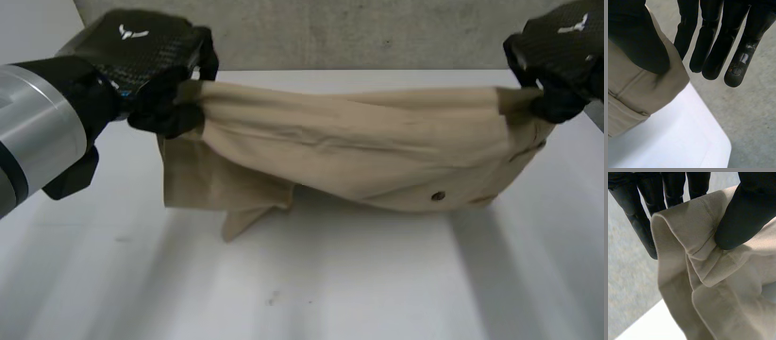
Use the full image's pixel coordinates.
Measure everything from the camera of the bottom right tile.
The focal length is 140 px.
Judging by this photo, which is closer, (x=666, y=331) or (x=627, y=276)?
(x=666, y=331)

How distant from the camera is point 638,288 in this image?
0.690 metres

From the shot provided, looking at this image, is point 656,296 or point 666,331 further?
point 656,296

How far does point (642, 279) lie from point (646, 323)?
8.26 inches

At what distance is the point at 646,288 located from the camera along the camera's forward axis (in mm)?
710

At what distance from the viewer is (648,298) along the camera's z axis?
718 mm

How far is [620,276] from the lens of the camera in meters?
0.650

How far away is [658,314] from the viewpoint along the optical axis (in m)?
0.638

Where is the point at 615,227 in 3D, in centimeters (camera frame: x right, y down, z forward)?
(-35.2, -13.0, 63.4)

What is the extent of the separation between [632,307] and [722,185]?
3.012 feet

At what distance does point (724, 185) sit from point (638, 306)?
0.918 metres

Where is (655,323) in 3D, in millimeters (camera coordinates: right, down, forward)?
(-157, 289, 588)

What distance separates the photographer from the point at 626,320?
67.0 cm

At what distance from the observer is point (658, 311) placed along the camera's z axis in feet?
2.172

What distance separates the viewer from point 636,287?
687 millimetres

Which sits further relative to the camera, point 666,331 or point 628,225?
point 628,225

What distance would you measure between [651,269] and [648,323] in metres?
0.253
